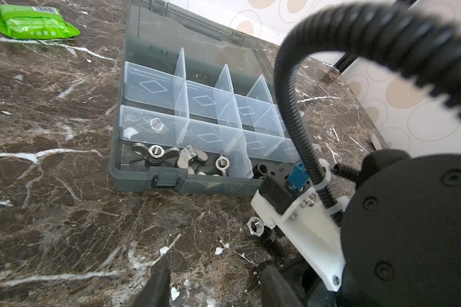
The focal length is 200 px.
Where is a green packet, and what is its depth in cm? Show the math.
Location: (23, 22)
Opposite edges: (33, 38), (37, 6)
Size in the image = sqrt((37 - 33)^2 + (38 - 6)^2) = 32 px
True size: about 4.1 cm
Depth = focal length * true size / size in the image = 200 * 4.1 / 32 = 25.6 cm
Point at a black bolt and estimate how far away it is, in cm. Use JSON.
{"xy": [371, 202], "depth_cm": 8.9}
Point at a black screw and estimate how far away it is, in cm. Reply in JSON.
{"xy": [383, 269], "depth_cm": 7.5}
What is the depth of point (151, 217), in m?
0.224
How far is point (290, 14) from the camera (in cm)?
58.2
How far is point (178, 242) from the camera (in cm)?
22.4
